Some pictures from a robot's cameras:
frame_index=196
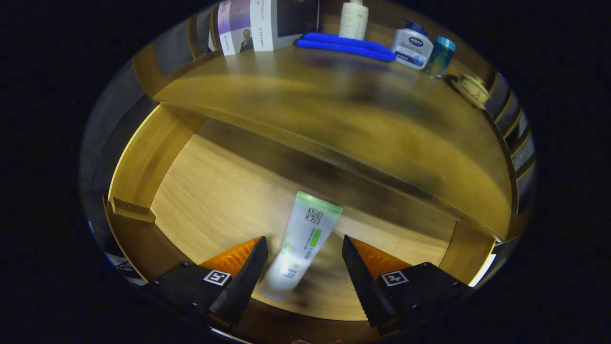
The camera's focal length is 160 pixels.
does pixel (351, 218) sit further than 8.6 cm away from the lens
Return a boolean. true
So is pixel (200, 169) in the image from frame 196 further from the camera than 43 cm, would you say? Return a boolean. false
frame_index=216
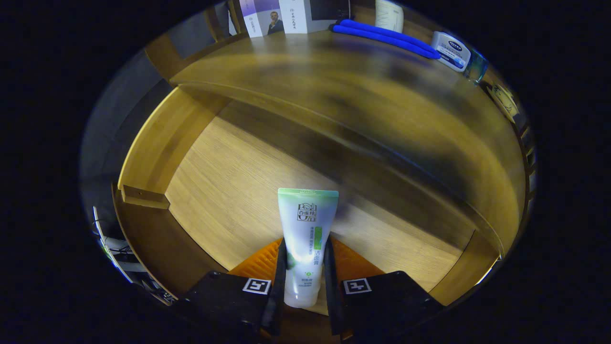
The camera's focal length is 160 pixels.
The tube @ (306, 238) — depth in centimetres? 11.0
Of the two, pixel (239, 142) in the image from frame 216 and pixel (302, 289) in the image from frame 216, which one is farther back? pixel (239, 142) in the image from frame 216
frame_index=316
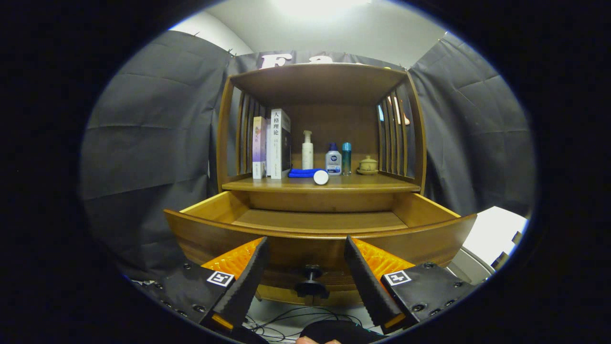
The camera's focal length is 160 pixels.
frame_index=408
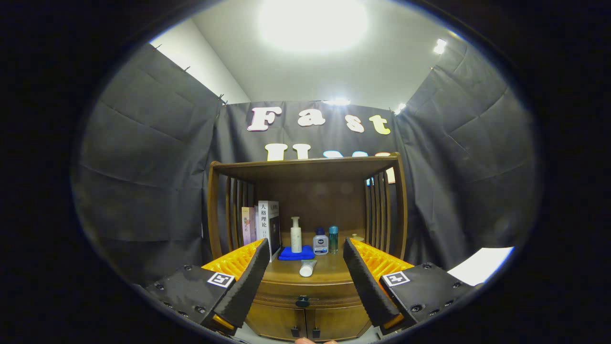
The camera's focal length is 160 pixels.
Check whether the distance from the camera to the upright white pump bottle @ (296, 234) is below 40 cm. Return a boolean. false
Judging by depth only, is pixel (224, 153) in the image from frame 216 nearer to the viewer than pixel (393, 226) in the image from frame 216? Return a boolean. false
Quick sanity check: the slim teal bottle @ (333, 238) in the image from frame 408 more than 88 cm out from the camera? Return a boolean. false
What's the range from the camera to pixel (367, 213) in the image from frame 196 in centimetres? 17.3
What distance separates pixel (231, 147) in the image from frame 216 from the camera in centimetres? 17.1
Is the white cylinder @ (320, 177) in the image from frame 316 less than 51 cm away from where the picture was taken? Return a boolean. true
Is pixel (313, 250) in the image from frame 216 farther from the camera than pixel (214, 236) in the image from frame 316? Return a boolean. false
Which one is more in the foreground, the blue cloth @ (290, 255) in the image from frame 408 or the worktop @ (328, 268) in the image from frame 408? worktop
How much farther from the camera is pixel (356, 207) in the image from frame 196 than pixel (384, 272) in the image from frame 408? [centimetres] 10.0
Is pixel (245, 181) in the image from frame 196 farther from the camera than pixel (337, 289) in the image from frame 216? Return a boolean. true
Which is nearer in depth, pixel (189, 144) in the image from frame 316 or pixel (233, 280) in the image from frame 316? pixel (233, 280) in the image from frame 316
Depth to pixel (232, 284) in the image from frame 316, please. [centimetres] 6.1
